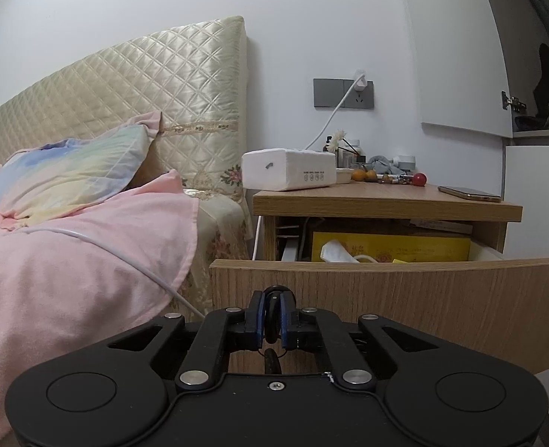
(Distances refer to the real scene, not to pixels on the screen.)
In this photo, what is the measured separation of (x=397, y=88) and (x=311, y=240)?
598 millimetres

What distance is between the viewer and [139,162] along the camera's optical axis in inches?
22.16

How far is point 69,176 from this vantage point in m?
0.424

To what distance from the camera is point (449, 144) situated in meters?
0.699

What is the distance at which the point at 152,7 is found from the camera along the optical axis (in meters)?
0.688

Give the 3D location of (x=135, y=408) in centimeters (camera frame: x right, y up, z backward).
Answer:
(-3.0, -3.9, -4.4)

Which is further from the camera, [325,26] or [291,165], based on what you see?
[325,26]

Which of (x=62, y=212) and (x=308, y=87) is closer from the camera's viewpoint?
(x=62, y=212)

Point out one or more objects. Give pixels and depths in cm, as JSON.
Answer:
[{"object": "yellow box", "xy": [390, 245], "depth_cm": 38.1}, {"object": "black key knob", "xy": [274, 291], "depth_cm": 13.6}, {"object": "pink blanket", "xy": [80, 261], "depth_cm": 19.7}, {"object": "phone", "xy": [467, 194], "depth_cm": 33.2}, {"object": "red ball", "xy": [419, 179], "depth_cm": 54.1}, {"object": "white box", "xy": [289, 168], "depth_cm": 37.1}]

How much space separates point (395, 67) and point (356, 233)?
612 mm

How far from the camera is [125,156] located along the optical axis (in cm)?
53.0

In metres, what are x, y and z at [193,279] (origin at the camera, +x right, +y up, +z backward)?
(-0.106, -0.072, -0.348)

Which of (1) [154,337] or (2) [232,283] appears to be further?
(2) [232,283]

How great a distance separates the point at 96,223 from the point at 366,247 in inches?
13.86

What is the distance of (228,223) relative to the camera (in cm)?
51.9

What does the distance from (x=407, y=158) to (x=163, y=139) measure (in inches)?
25.61

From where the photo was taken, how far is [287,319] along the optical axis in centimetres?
10.7

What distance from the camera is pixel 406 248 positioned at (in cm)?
38.3
